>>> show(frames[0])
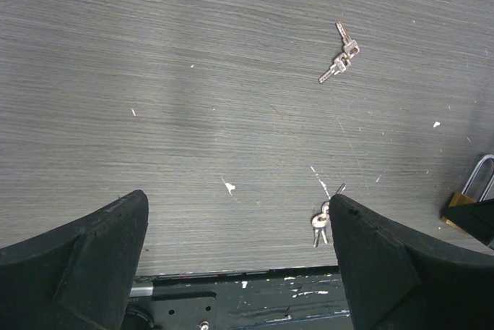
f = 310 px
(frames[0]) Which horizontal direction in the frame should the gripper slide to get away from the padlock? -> left
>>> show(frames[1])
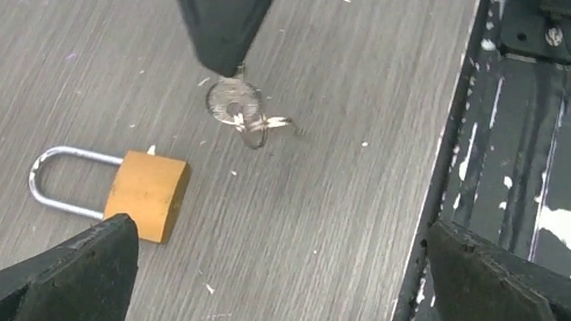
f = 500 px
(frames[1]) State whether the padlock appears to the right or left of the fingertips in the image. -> left
